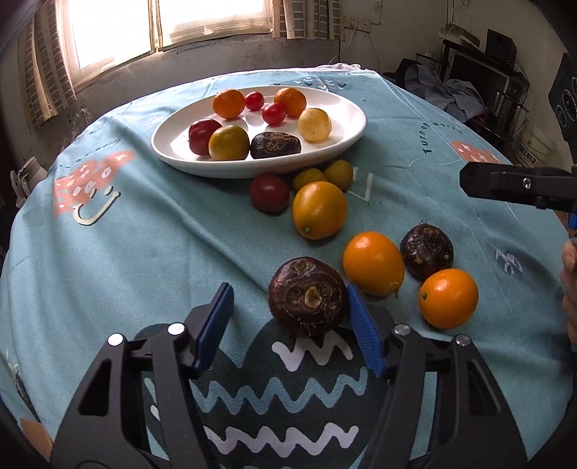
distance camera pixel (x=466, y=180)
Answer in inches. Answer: That's 3.3 inches.
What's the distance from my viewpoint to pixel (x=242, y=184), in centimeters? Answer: Roughly 18.4 centimeters.
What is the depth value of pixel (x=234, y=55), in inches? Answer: Approximately 31.0 inches.
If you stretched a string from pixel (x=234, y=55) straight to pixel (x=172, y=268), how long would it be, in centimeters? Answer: Just about 108.3 centimeters.
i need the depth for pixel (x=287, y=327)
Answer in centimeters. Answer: It's about 10.5 centimeters away.
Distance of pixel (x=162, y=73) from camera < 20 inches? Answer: No.
